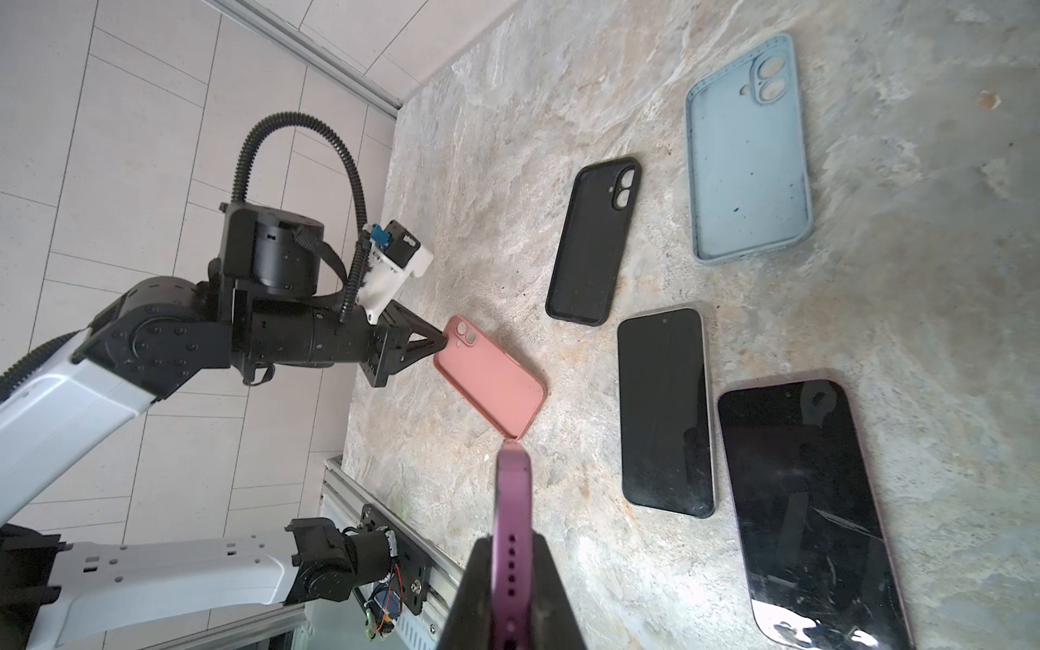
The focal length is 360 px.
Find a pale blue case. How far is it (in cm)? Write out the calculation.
Pixel: (748, 153)
Edge pixels: (735, 58), (754, 252)
Span in the image = √((754 − 735)² + (252 − 58)²) = 195 px
Real span ≈ 15.0 cm
Distance = focal length × real span ÷ span in the image = 360 × 15.0 ÷ 195 = 27.7 cm
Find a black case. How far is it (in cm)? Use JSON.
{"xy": [594, 242], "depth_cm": 36.3}
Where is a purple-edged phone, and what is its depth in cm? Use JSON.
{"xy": [513, 495], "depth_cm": 7.7}
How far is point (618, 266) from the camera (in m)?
0.341
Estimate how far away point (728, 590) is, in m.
0.250
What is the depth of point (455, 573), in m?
0.444
